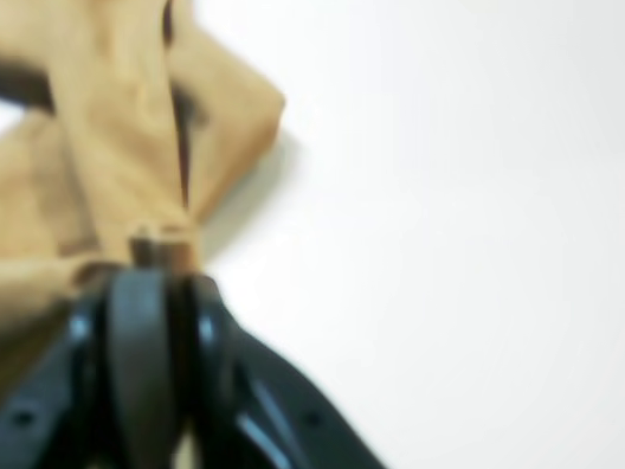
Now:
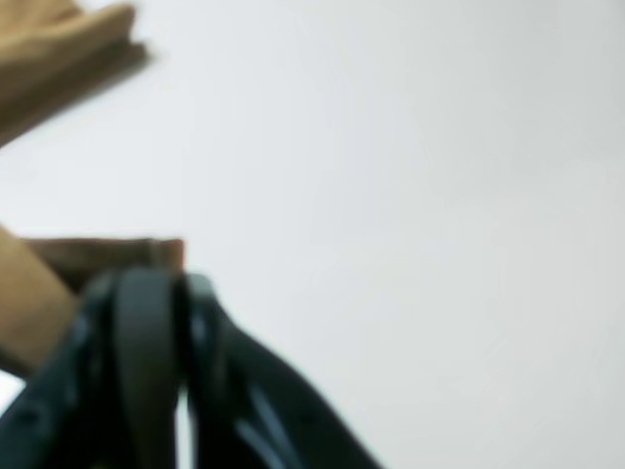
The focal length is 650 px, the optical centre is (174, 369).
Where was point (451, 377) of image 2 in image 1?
[524, 362]
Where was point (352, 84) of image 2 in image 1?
[460, 26]
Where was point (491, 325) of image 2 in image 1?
[575, 313]
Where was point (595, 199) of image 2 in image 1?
out of view
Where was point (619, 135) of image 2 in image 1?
out of view
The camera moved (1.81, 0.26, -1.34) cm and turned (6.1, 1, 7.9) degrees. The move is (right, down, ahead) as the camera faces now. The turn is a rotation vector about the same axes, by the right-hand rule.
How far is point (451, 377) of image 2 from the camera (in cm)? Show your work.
Same point in image 1: (524, 362)
Lens distortion: small
Corrected for the turn = (524, 362) rotated by (-6.1, -1, -7.9) degrees = (510, 384)
Shift in x = 510 - 451 = 59 px
Pixels from centre = 510 - 174 = 336 px
Depth = (focal length × move right - pixels from centre × move ahead) / shift = (650 × 1.81 - 336 × (-1.34)) / 59 = (1176.5 - (-450.24)) / 59 = 1626.74 / 59 = 27.6 cm
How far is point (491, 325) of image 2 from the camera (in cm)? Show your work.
Same point in image 1: (575, 313)
Lens distortion: small
Corrected for the turn = (575, 313) rotated by (-6.1, -1, -7.9) degrees = (550, 330)
Shift in x = 550 - 491 = 59 px
Pixels from centre = 550 - 174 = 376 px
Depth = (focal length × move right - pixels from centre × move ahead) / shift = (650 × 1.81 - 376 × (-1.34)) / 59 = (1176.5 - (-503.84)) / 59 = 1680.34 / 59 = 28.5 cm
